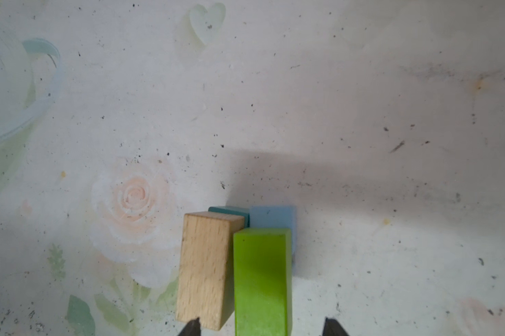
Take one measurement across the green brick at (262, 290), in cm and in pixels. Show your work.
Actual size ≈ 3.1 cm
Edge pixels: (234, 290), (291, 290)
Size in the image = 291 − 234 = 57 px
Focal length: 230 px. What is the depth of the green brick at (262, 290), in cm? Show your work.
Depth = focal length × actual size / size in the image = 230 × 3.1 / 57 = 12.5 cm
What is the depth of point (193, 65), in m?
0.199
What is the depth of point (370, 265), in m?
0.167
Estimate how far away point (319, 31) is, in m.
0.175
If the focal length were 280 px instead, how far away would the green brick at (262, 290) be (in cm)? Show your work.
Depth = focal length × actual size / size in the image = 280 × 3.1 / 57 = 15.2 cm
